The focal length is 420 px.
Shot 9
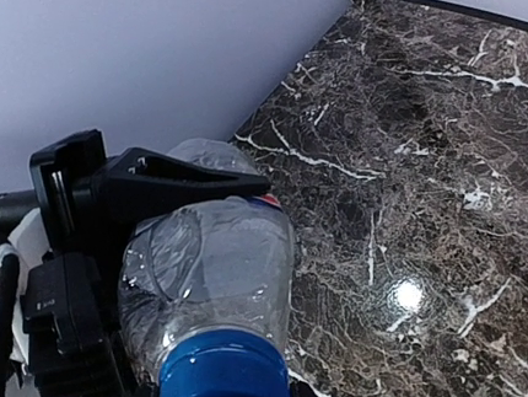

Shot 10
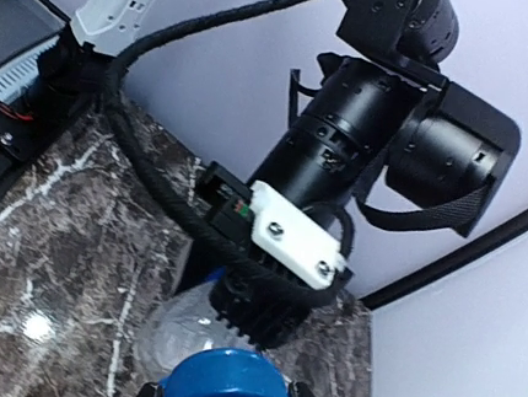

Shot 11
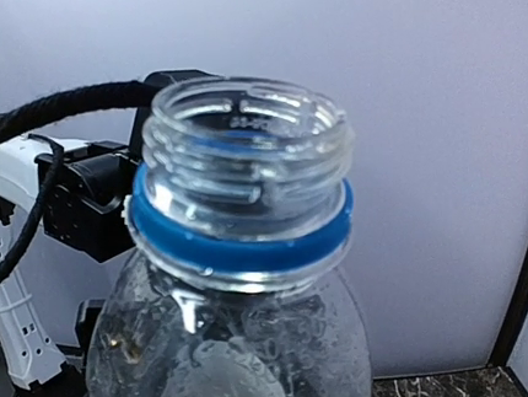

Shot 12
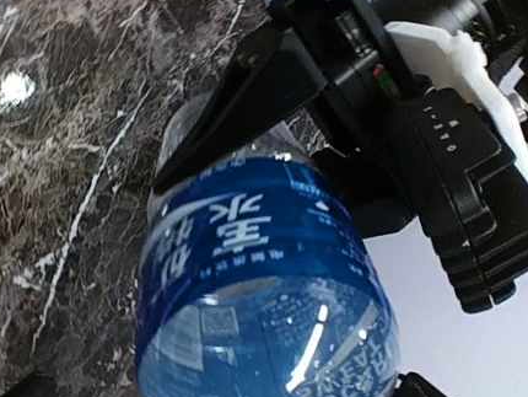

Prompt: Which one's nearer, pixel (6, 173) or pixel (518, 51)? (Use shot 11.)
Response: It looks like pixel (6, 173) is nearer.

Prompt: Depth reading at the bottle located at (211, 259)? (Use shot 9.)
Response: 5.3 inches from the camera.

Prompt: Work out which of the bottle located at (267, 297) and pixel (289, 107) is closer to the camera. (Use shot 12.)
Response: The bottle located at (267, 297) is the nearer one.

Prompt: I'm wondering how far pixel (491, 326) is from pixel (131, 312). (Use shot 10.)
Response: About 24.8 inches, straight-line.

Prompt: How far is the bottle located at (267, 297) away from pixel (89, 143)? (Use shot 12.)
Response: Close to 12.6 inches.

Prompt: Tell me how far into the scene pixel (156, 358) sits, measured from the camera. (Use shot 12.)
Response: That's 3.2 inches.

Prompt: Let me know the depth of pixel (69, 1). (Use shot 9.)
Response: It's 19.9 inches away.

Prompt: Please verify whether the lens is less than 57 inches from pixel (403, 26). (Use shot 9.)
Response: yes

